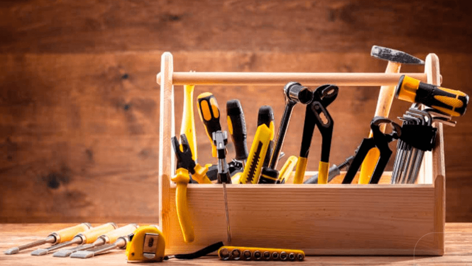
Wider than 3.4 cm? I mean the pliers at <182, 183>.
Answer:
yep
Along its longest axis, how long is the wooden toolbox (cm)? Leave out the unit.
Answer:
45
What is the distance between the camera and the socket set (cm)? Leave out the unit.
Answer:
126
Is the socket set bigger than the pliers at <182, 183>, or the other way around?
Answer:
pliers
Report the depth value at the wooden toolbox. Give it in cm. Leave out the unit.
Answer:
131
